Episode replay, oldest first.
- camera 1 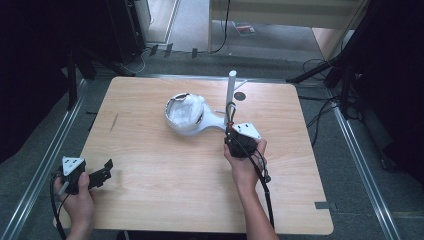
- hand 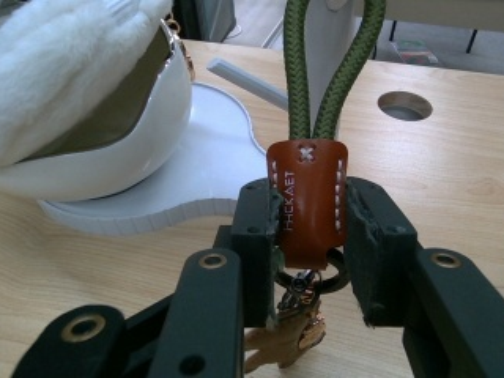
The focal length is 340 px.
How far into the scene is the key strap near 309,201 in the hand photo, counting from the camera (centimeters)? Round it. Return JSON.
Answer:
{"value_cm": 9}
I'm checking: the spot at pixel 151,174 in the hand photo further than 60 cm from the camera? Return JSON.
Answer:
{"value": false}
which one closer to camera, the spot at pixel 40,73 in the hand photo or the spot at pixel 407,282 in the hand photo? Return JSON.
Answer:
{"value": "spot at pixel 407,282 in the hand photo"}
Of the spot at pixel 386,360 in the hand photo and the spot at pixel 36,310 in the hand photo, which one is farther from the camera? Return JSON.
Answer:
{"value": "spot at pixel 36,310 in the hand photo"}
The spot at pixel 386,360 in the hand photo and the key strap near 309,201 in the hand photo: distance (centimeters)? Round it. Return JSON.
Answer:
{"value_cm": 12}
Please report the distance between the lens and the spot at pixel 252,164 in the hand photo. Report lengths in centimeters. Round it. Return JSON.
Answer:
{"value_cm": 24}
